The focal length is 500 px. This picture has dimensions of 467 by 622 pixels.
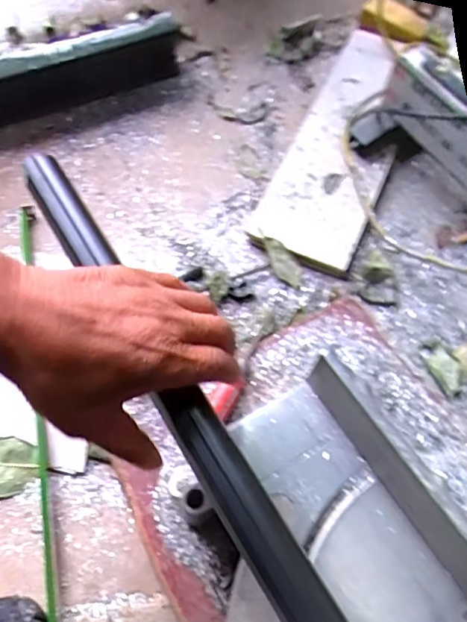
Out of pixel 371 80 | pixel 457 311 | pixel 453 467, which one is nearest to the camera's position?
pixel 453 467

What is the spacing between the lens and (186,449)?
12.73 inches

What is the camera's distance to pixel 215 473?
1.053 feet

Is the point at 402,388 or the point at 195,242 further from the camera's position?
the point at 195,242

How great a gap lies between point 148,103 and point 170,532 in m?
0.559

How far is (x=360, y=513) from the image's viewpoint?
1.275ft

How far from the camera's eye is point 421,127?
1.966 ft

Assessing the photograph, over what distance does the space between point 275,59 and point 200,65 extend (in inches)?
4.65

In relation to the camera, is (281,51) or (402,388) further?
(281,51)

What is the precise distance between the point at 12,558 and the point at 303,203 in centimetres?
49.8

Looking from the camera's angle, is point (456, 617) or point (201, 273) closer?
point (456, 617)

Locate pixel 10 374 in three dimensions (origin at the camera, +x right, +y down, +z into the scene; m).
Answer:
(-0.124, 0.035, 0.274)

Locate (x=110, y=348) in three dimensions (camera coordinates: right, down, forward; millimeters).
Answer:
(-70, 21, 279)

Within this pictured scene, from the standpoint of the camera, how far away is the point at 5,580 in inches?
17.74

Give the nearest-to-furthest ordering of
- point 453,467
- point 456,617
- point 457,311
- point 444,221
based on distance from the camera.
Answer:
point 456,617 < point 453,467 < point 457,311 < point 444,221

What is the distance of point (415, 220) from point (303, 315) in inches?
8.43

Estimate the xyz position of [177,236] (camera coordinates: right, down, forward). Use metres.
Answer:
(-0.070, -0.094, 0.626)

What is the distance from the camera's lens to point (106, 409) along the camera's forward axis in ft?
0.971

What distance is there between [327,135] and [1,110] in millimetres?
430

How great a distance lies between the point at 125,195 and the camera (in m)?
0.655

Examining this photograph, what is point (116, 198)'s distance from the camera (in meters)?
0.651

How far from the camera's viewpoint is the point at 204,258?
0.610 meters

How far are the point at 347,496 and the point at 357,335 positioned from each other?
0.661 ft
